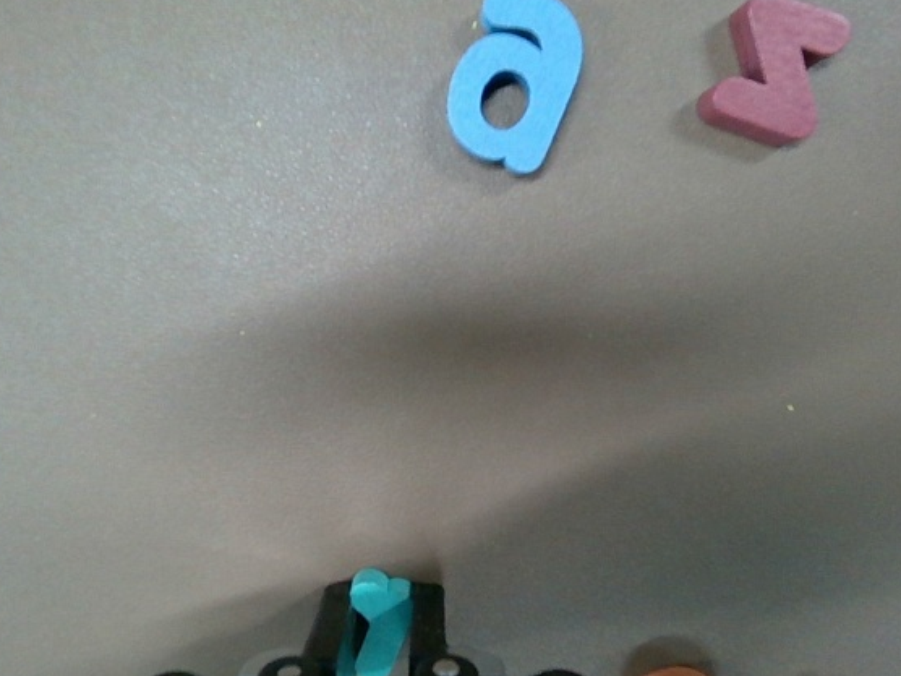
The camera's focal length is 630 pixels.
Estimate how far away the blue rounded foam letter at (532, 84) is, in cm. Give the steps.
Actual size ~ 2.3 cm
Opposite edges: (464, 55), (570, 100)
Size in the image = sqrt((570 - 464)**2 + (100 - 55)**2) = 115 px
Depth = focal length * actual size / size in the image = 630 * 2.3 / 115 = 12.6 cm
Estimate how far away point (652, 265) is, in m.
0.142
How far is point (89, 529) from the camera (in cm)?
15.4
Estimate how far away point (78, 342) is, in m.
0.145
